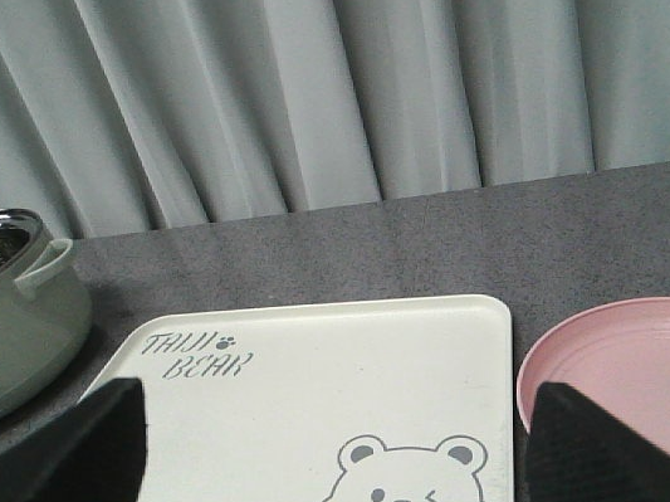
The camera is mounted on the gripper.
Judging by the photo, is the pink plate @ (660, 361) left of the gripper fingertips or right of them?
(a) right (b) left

a

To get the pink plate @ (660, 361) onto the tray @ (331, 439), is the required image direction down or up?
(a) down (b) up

a

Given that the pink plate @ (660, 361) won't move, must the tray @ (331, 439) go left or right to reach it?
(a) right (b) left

a

